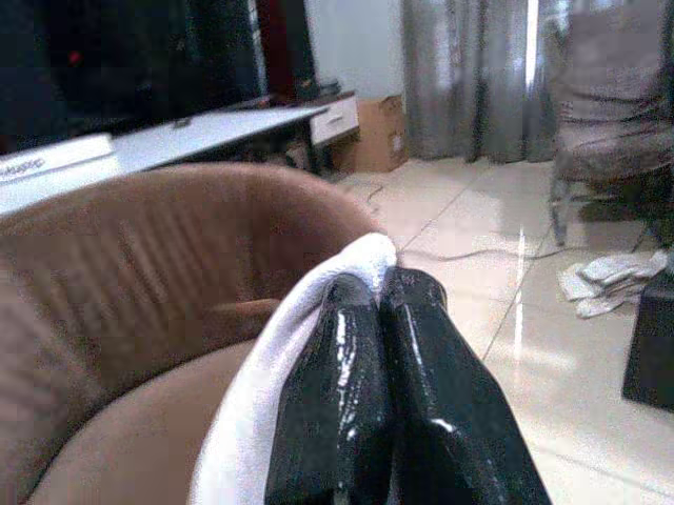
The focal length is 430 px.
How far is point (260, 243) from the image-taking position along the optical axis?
846 mm

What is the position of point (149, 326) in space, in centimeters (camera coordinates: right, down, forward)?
(-35.6, 13.7, 80.4)

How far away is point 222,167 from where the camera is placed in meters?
0.905

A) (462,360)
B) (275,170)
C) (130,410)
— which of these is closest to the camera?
(462,360)

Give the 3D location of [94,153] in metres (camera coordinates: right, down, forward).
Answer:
(-0.692, -0.284, 1.209)

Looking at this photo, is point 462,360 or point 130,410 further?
point 130,410

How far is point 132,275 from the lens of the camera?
2.604 ft

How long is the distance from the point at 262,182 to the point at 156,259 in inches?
9.91

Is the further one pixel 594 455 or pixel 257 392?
pixel 594 455

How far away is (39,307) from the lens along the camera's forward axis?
2.332 ft

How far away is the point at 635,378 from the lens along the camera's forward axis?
1.010 meters

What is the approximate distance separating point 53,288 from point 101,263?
0.084 m

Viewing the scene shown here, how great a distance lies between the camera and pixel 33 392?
67.2 centimetres

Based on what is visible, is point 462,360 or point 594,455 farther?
point 594,455

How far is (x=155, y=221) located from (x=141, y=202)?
0.154 ft

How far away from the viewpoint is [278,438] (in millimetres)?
63

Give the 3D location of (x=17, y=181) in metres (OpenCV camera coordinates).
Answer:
(-0.824, -0.185, 1.096)

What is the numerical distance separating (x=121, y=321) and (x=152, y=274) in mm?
99

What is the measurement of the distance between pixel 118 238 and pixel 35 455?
0.367 meters

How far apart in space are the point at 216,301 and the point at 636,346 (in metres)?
0.936

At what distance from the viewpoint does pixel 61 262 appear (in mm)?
747

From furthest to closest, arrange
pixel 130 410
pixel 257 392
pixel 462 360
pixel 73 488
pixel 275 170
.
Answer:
pixel 275 170 > pixel 130 410 > pixel 73 488 > pixel 257 392 > pixel 462 360

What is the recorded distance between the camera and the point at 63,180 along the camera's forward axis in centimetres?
109.0
